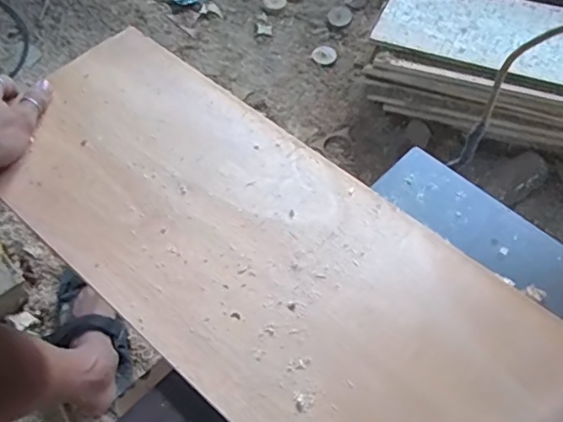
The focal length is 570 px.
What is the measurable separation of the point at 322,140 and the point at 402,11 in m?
0.31

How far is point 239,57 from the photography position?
4.141 ft

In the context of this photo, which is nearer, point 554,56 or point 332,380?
point 332,380

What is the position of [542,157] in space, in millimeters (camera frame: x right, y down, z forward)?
(487, -100, 1073)

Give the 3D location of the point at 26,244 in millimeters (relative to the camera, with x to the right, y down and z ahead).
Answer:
(-447, 58, 984)

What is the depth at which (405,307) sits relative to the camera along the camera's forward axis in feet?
1.49

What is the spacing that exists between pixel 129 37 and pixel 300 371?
41.2cm

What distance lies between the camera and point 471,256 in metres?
0.49

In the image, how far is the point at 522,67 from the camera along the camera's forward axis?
1048mm

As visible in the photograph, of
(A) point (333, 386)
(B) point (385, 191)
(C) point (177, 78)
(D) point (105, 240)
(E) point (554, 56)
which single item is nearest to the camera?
(A) point (333, 386)

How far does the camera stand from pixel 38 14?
1.31m

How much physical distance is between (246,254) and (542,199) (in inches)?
31.87

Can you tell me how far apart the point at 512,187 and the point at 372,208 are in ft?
2.27

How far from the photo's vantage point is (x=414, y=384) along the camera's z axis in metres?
0.42

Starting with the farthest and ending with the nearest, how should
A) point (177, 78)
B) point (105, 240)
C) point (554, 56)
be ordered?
point (554, 56) > point (177, 78) > point (105, 240)

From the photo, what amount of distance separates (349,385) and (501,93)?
2.629 feet

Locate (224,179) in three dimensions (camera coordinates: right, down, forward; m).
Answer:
(-0.052, -0.029, 0.517)

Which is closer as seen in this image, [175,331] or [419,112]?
[175,331]

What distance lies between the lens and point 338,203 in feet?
1.67

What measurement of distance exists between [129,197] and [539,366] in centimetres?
36.0

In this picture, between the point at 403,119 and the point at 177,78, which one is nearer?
the point at 177,78

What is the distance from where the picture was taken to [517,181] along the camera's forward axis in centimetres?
109.3

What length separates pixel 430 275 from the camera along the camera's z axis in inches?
18.55
